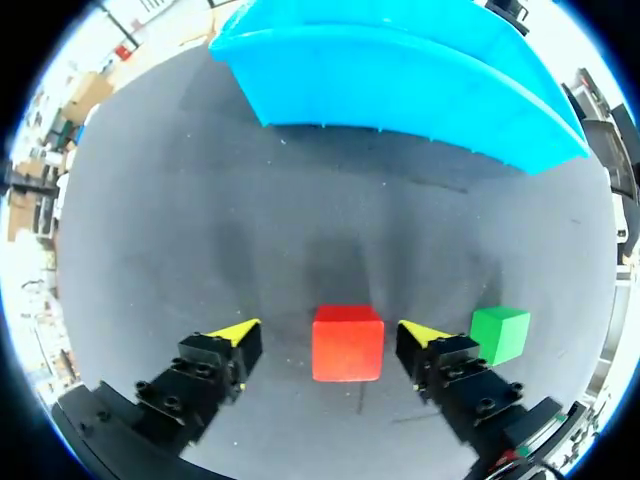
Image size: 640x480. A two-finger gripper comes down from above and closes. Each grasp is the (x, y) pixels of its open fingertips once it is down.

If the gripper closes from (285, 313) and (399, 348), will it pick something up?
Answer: Yes

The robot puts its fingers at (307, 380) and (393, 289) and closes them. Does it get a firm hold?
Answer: Yes

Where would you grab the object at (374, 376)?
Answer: [[292, 334], [392, 332]]

